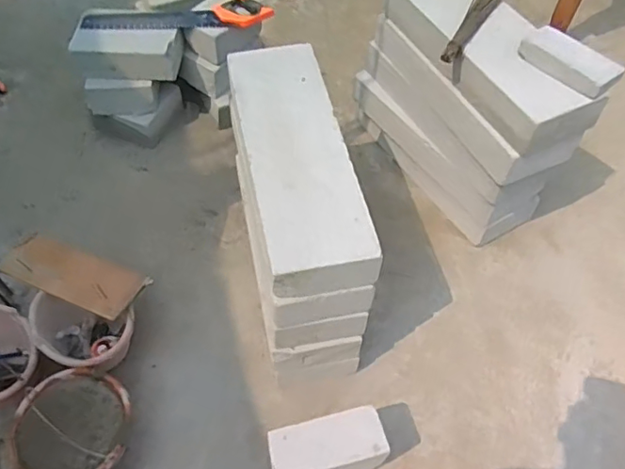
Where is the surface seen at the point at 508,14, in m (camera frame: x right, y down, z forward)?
(0.459, -0.514, 1.371)

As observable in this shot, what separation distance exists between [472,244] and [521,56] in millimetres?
540

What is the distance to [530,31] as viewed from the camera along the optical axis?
52.80 inches

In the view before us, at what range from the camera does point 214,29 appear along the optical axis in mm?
1683

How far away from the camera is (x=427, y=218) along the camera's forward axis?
67.95 inches

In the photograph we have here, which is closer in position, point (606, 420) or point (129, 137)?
point (606, 420)

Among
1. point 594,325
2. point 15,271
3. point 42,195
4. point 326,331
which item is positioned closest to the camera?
point 326,331

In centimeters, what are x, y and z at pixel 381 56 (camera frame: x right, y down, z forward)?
(19.9, -51.5, 166.9)

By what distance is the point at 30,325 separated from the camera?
4.232 feet

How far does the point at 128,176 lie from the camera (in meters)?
1.791

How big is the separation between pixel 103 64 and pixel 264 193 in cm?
85.9

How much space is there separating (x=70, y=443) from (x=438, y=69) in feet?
3.967

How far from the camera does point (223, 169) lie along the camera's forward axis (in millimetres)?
1860

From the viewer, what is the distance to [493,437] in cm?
132.5

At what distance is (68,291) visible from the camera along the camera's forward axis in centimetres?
131.2

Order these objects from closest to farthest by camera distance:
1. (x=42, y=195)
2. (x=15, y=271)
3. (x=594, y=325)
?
(x=15, y=271)
(x=594, y=325)
(x=42, y=195)

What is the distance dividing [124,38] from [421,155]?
0.932 metres

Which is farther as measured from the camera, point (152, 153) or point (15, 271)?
point (152, 153)

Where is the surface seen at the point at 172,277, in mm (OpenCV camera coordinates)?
(-401, 123, 1601)

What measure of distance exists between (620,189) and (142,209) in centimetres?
148.2

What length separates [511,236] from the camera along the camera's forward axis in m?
1.686

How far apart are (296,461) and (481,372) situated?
0.564 m

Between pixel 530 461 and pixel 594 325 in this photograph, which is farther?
pixel 594 325
